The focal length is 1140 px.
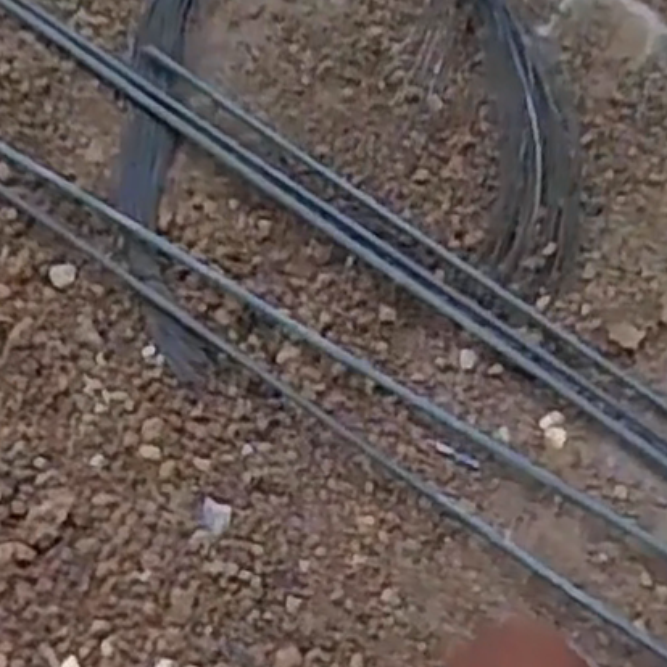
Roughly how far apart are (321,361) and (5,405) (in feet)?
0.614

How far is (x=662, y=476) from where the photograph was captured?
2.081 feet

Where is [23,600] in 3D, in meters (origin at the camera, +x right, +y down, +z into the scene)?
(-0.170, 0.147, 0.622)

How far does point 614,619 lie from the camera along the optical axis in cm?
59.2

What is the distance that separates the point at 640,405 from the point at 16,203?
0.403m

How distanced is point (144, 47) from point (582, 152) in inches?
11.93

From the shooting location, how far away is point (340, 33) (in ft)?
2.622

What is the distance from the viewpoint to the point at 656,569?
0.611m

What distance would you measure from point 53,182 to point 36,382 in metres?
0.138

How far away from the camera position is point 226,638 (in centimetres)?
60.3

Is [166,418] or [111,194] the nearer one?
[166,418]

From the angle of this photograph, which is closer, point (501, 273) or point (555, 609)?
point (555, 609)

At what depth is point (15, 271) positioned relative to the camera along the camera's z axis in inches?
27.77

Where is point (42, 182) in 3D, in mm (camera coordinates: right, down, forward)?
(-185, -96, 734)

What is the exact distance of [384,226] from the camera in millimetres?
725

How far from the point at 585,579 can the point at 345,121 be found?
1.107ft

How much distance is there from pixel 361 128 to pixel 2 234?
0.241 metres

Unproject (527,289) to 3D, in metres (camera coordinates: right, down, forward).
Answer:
(0.119, -0.027, 0.694)

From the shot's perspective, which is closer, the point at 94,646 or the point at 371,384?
the point at 94,646

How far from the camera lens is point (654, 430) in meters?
0.645

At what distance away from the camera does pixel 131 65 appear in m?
0.780
